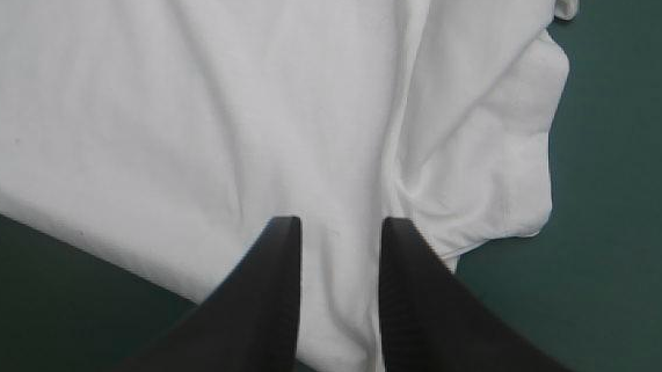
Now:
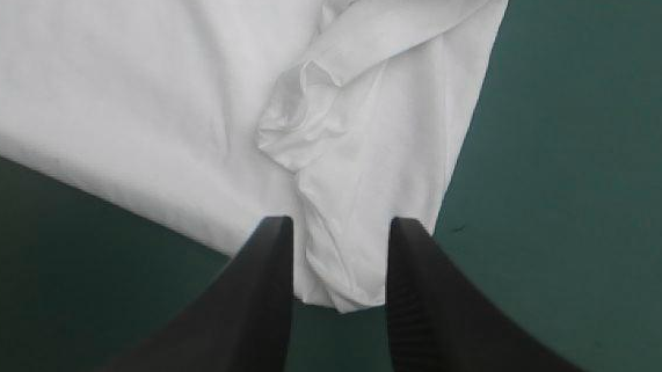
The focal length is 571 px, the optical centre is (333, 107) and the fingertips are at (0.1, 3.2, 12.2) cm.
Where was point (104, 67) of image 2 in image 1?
[129, 141]
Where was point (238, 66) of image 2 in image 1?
[253, 131]
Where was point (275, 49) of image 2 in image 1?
[288, 112]
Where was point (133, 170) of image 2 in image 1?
[151, 240]
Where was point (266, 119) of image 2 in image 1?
[277, 183]
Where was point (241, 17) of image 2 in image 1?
[256, 84]
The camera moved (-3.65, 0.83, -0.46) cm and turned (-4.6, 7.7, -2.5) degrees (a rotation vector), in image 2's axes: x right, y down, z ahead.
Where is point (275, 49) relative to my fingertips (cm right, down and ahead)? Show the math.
Match in image 1: (288, 112)
Lens distortion: small
With the camera's turn undone = (288, 112) rotated by (4.6, -7.7, 2.5) degrees = (210, 62)
Disparity in x = 210 - 275 = -65 px
Pixels from centre = 210 - 333 = -123 px
Depth = (focal length * move right - pixels from centre * move ahead) / disparity = (571 * (-3.65) - (-123) * (-0.46)) / (-65) = (-2084.15 - 56.58) / (-65) = -2140.73 / (-65) = 32.9 cm
Right of the camera = (x - centre x) * depth / focal length = (275 - 333) * 32.9 / 571 = -3.3 cm
Down from the camera = (y - centre y) * depth / focal length = (49 - 107) * 32.9 / 571 = -3.3 cm
Offset = (right, down, depth) - fingertips = (-3.3, -3.3, 32.9) - (0.1, 3.2, 12.2) = (-3.4, -6.5, 20.7) cm
If I closed now, would that point be between the fingertips? no
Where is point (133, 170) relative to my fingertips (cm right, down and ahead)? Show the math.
Match in image 1: (151, 240)
Lens distortion: small
With the camera's turn undone = (151, 240) rotated by (4.6, -7.7, 2.5) degrees = (61, 188)
Disparity in x = 61 - 133 = -72 px
Pixels from centre = 61 - 333 = -272 px
Depth = (focal length * move right - pixels from centre * move ahead) / disparity = (571 * (-3.65) - (-272) * (-0.46)) / (-72) = (-2084.15 - 125.12) / (-72) = -2209.27 / (-72) = 30.7 cm
Right of the camera = (x - centre x) * depth / focal length = (133 - 333) * 30.7 / 571 = -10.8 cm
Down from the camera = (y - centre y) * depth / focal length = (170 - 107) * 30.7 / 571 = 3.4 cm
Offset = (right, down, depth) - fingertips = (-10.8, 3.4, 30.7) - (0.1, 3.2, 12.2) = (-10.9, 0.2, 18.5) cm
If I closed now, would that point be between the fingertips? no
